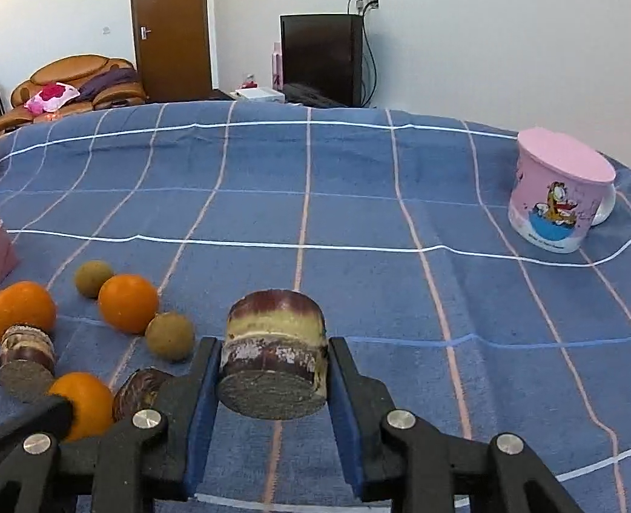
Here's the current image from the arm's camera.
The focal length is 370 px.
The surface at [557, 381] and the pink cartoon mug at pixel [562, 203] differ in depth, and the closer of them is the surface at [557, 381].
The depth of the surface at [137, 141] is 14.8 inches.
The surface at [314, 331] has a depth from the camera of 4.3 inches.
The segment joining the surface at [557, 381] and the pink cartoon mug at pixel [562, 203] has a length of 6.1 inches.
